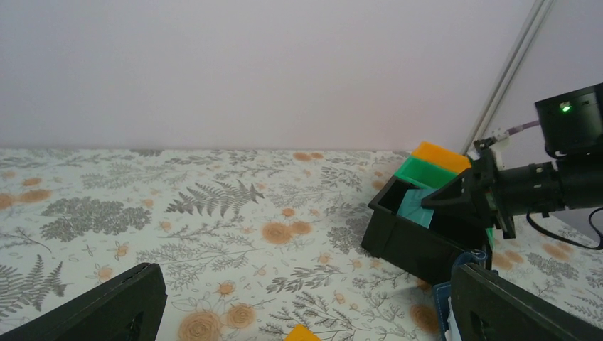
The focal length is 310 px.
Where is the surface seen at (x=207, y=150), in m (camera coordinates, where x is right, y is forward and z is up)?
(-0.191, 0.621, 0.038)

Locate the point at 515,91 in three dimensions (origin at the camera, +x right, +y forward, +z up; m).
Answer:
(0.566, 0.809, 0.206)

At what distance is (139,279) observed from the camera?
8.2cm

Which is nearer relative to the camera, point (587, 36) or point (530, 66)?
point (587, 36)

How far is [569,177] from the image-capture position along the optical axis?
31.9 centimetres

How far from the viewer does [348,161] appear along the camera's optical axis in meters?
0.71

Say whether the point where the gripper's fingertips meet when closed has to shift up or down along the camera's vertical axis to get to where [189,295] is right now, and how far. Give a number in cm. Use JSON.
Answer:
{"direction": "down", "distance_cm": 10.1}

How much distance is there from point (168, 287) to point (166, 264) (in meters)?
0.03

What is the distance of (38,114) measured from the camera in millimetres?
491

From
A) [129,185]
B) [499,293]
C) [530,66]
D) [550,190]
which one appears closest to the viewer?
[499,293]

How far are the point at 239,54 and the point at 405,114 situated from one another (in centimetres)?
44.1

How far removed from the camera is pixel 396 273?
423 millimetres

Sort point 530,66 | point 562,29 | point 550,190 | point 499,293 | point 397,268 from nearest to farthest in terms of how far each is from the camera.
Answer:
point 499,293
point 550,190
point 397,268
point 562,29
point 530,66

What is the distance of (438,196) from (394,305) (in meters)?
0.16

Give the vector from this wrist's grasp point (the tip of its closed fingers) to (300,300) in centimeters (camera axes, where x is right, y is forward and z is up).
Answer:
(-0.5, 25.8, -11.7)

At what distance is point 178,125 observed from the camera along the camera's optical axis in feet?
1.92

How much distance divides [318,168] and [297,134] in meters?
0.10

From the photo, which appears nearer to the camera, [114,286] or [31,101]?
[114,286]

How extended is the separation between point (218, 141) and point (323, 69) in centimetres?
26.0

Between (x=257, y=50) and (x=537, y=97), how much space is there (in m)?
0.70

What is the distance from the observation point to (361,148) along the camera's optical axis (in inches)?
30.81

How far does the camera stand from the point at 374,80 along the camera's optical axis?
69.0cm

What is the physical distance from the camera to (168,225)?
41.5 centimetres

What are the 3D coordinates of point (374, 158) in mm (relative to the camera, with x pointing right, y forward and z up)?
(176, 756, 28)

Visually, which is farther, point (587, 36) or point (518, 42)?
point (518, 42)

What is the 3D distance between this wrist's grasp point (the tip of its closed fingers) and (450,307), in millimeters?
294

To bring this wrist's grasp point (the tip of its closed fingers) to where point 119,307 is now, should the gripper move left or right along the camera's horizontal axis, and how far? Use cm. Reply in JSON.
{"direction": "left", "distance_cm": 4.6}
